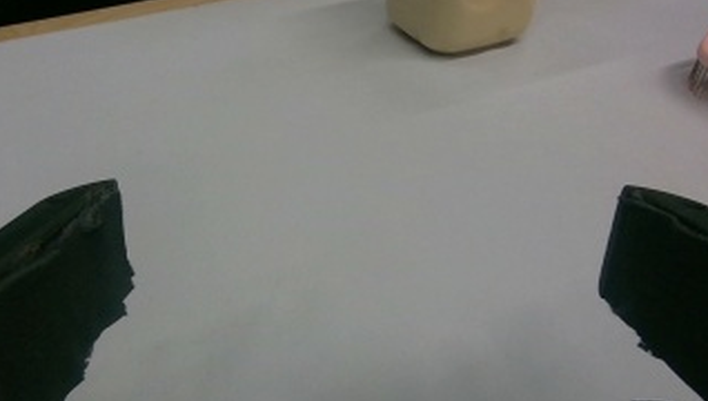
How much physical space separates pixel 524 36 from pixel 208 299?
28.8cm

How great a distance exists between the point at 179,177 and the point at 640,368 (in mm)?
200

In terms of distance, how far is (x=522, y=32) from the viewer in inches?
13.07

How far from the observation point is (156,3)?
0.456m

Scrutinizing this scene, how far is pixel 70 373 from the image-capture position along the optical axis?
70 mm

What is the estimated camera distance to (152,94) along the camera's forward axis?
0.286 meters

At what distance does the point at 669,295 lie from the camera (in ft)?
0.269

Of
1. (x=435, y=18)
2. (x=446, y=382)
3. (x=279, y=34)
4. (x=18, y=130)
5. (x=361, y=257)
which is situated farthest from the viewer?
(x=279, y=34)

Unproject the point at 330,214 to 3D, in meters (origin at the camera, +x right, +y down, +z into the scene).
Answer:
(-0.011, 0.006, 0.213)

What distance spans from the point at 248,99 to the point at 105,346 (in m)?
0.165

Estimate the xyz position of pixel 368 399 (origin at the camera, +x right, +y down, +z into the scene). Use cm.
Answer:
(0.4, 6.2, 15.4)

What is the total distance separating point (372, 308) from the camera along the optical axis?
178 millimetres

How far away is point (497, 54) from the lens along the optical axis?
32.8cm

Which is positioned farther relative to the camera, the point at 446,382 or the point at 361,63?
the point at 361,63

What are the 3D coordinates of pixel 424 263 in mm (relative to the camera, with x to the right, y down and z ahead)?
(27, 25, 194)

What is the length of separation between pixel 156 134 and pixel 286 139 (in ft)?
0.235

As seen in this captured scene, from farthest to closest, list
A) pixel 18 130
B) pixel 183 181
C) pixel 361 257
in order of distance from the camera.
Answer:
pixel 18 130 → pixel 183 181 → pixel 361 257

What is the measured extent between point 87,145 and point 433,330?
200 millimetres

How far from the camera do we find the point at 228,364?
0.526 ft

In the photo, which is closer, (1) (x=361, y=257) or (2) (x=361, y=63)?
(1) (x=361, y=257)

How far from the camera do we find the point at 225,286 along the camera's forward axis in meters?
0.183

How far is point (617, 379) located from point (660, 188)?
10.5cm

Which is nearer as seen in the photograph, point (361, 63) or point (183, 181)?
point (183, 181)
